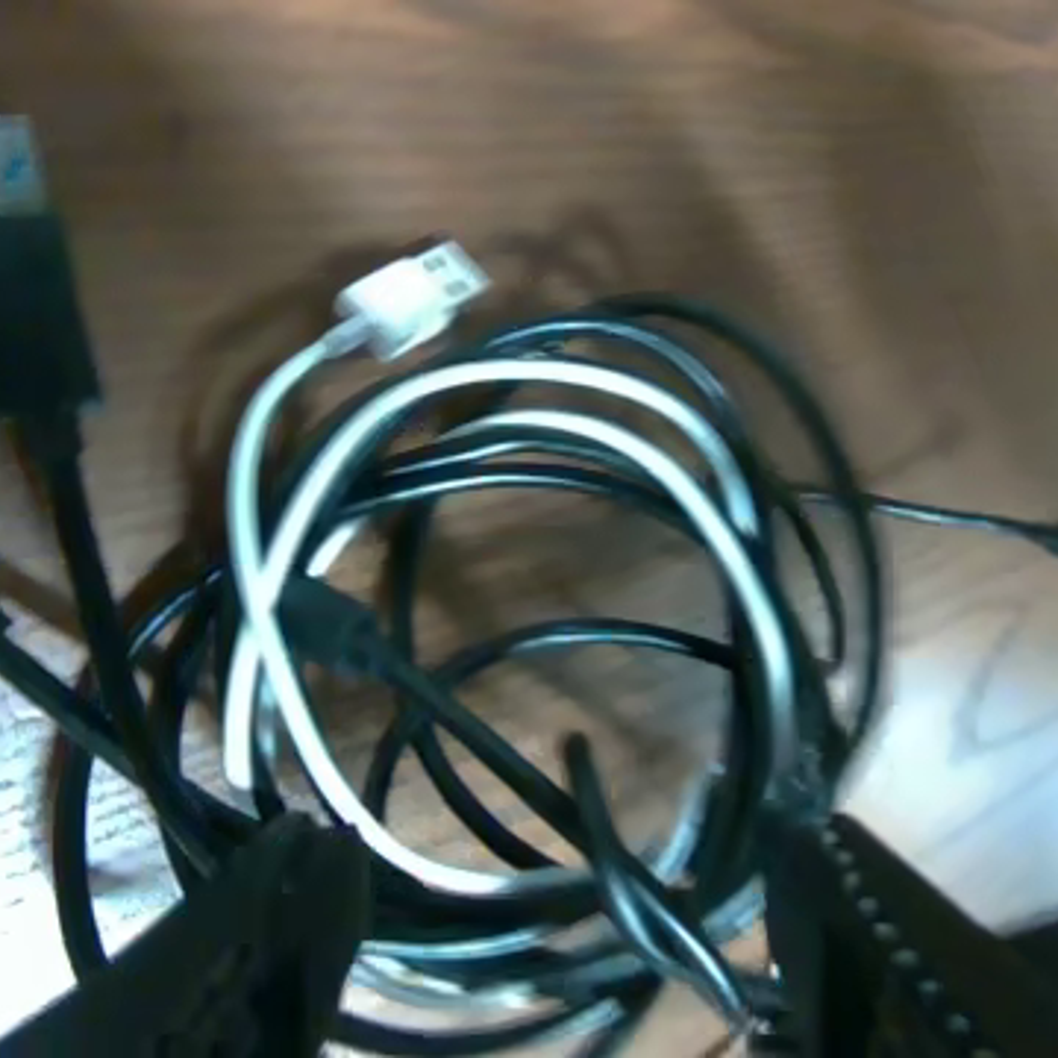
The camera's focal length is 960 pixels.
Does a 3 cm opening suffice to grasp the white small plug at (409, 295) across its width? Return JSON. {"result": true}
